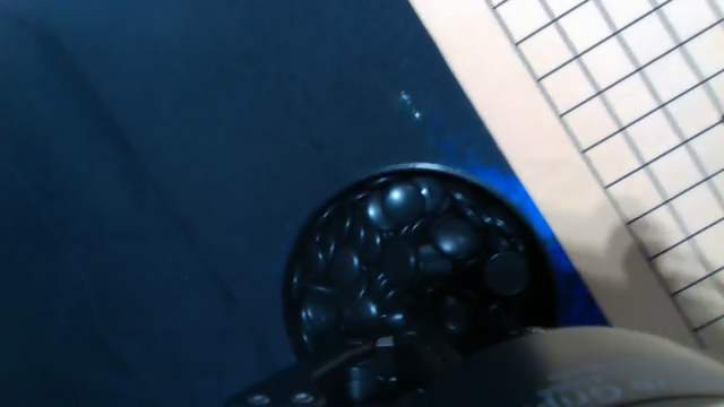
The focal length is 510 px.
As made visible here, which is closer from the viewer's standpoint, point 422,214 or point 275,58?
point 422,214

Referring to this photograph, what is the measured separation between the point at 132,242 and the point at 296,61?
144mm

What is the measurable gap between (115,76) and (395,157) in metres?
0.169

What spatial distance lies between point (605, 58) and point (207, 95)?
0.722ft

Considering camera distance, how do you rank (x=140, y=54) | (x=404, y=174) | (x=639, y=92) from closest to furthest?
(x=404, y=174) < (x=639, y=92) < (x=140, y=54)

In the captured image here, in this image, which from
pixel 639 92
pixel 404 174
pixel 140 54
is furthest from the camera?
pixel 140 54

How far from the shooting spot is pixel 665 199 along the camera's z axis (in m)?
0.274

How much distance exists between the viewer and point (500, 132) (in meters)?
0.281

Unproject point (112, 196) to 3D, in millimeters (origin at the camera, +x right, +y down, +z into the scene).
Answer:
(-152, -6, 304)

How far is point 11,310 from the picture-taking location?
0.314 metres

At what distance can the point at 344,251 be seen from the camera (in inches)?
9.88

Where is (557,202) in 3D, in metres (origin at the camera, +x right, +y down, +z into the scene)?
(0.103, -0.002, 0.280)

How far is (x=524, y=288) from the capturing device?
23.8cm

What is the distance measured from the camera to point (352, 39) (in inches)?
11.23

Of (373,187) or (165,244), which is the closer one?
(373,187)

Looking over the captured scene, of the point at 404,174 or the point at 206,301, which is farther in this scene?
the point at 206,301

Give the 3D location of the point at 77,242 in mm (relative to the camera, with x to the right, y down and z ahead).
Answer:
(-175, 22, 308)

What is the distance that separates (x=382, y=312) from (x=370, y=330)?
0.011 metres

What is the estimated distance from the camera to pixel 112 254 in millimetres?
306

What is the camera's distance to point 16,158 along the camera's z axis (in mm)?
308

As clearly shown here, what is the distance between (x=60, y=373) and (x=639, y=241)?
0.346 m

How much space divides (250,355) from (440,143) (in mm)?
166

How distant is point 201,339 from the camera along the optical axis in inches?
11.97
